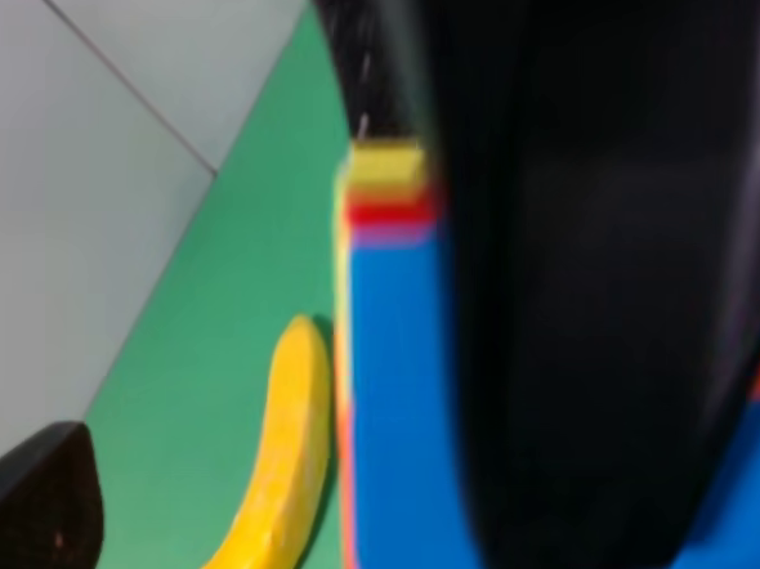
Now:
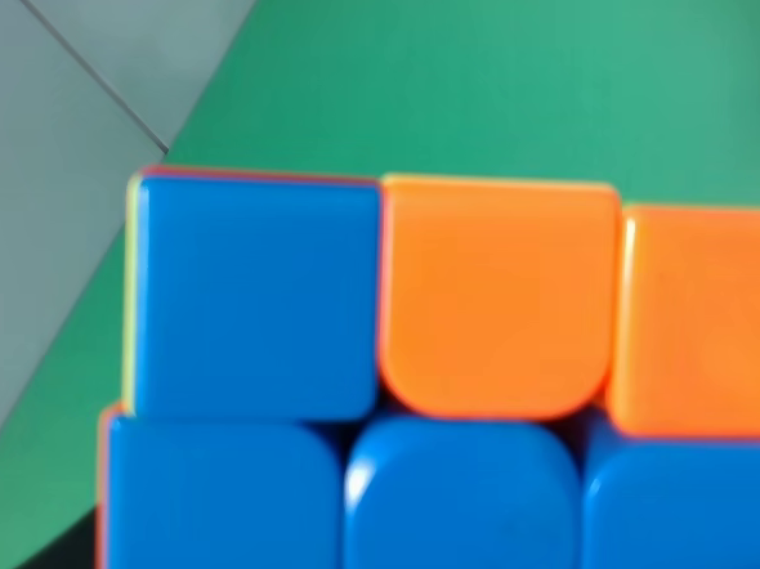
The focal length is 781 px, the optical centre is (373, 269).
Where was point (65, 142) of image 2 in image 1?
[120, 170]
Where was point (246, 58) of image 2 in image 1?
[286, 83]
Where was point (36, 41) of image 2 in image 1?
[92, 77]
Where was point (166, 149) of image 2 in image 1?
[214, 173]
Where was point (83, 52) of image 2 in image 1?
[134, 84]
